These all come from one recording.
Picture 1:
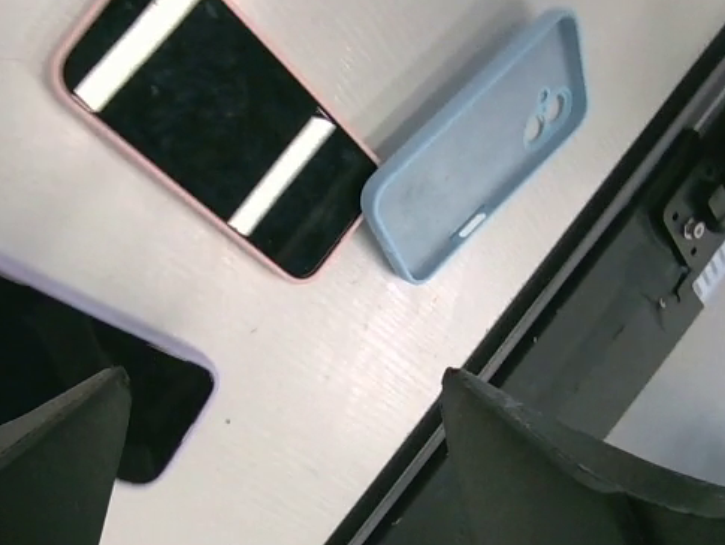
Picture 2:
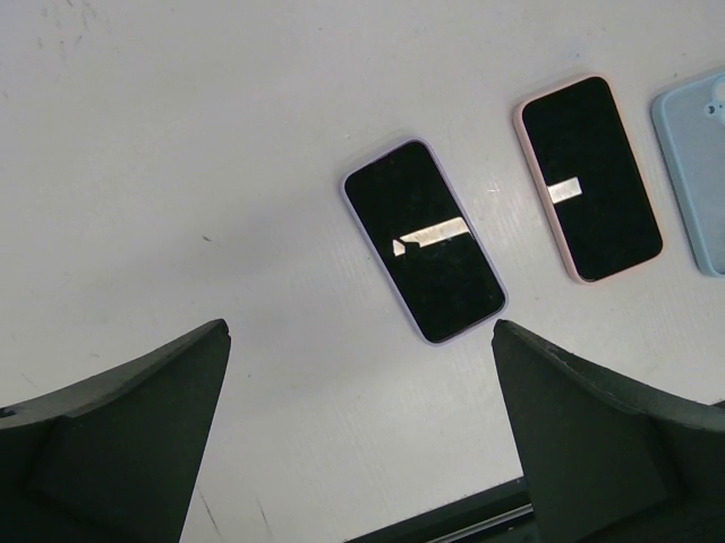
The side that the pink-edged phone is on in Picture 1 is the left.
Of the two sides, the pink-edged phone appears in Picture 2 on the right.
